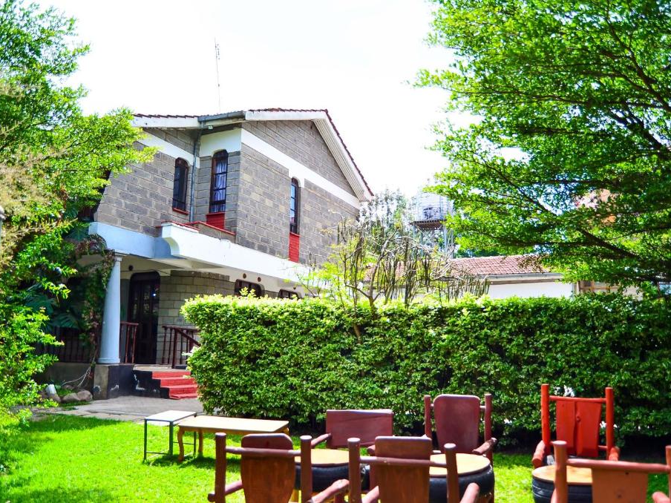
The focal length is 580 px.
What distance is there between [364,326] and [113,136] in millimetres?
4886

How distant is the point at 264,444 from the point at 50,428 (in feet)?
22.7

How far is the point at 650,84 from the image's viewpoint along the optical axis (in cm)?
560

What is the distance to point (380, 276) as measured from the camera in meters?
10.0

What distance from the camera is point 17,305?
6.68 metres

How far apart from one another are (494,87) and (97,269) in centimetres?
962

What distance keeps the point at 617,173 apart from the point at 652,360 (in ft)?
7.85

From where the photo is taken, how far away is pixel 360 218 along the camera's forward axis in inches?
816

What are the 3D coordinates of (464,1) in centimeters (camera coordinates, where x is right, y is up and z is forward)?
(137, 267, 623)

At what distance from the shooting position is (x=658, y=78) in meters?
5.71

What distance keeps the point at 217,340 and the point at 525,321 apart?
185 inches

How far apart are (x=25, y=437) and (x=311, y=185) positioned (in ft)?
40.7

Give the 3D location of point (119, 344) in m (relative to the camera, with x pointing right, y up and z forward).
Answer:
(-4.88, -2.10, 13.10)

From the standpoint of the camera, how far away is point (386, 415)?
4928 mm

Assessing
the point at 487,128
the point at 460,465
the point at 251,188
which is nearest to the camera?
the point at 460,465

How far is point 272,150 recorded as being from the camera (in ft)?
55.3

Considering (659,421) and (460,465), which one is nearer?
(460,465)

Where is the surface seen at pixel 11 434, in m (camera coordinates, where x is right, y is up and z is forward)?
(-4.01, -2.26, 7.16)

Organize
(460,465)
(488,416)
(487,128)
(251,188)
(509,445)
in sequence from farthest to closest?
(251,188), (509,445), (487,128), (488,416), (460,465)

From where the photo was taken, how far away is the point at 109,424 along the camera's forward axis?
30.0 ft

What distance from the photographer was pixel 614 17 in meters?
5.24

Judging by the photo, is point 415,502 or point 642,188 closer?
point 415,502

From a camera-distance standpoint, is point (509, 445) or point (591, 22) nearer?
point (591, 22)
